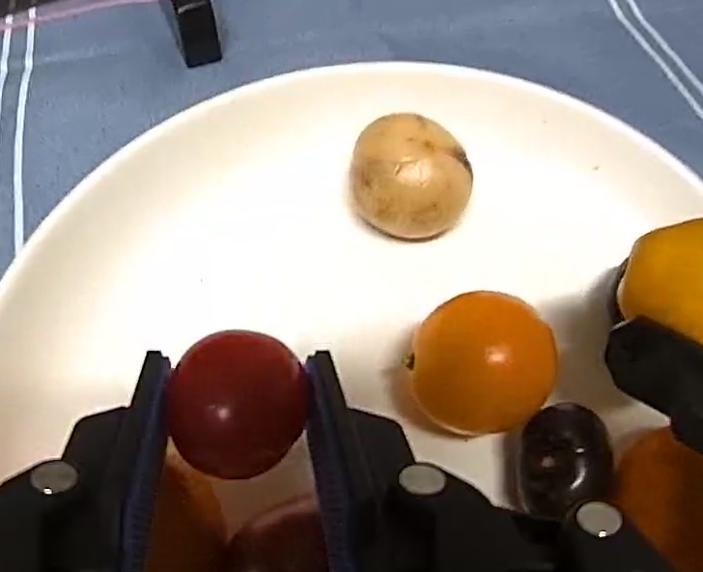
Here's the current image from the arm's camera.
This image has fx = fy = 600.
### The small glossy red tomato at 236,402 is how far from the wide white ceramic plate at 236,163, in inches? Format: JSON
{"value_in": 3.9}

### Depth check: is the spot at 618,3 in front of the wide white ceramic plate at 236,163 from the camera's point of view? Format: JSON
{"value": false}

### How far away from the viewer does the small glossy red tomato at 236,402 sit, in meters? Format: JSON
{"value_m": 0.106}

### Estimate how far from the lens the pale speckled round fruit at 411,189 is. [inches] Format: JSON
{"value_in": 6.9}

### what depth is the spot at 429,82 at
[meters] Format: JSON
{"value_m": 0.197}

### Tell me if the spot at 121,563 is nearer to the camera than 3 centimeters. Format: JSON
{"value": false}

